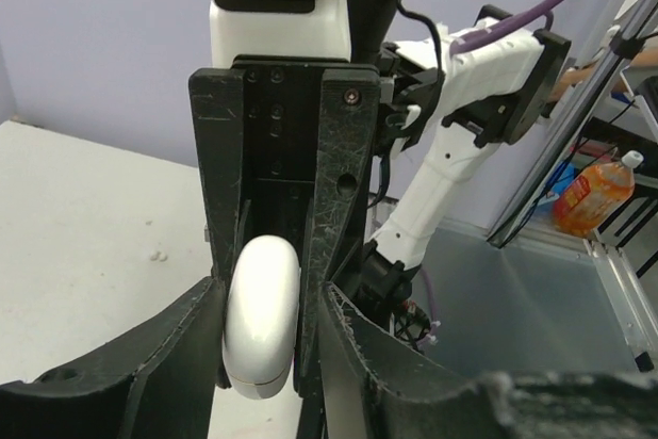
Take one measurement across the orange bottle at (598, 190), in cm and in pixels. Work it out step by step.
Real size ≈ 10.4 cm
Endpoints: (582, 172), (615, 209)
Size in the image = √((615 - 582)² + (209 - 172)²) = 50 px
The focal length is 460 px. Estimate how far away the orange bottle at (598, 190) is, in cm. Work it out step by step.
Depth = focal length × real size / size in the image = 460 × 10.4 / 50 = 95.7 cm
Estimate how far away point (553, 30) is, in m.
0.694
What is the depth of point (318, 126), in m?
0.178
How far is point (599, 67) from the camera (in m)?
0.675
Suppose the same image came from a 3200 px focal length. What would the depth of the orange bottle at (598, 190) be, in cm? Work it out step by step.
Depth = focal length × real size / size in the image = 3200 × 10.4 / 50 = 665.6 cm
